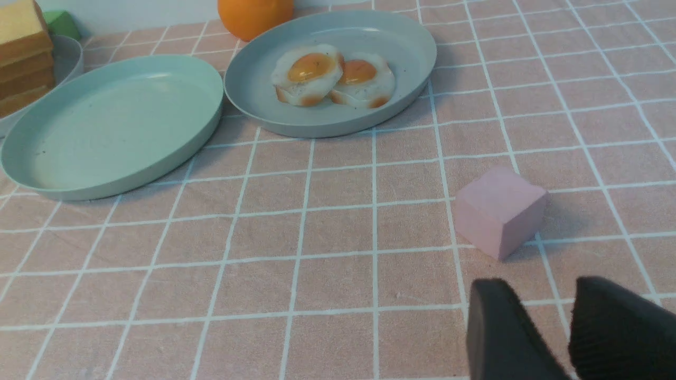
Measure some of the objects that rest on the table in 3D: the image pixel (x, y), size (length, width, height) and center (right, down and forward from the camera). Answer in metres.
1. pink cube: [499, 210], [0.036, 0.035, 0.036], [0.091, 0.016, 0.270] m

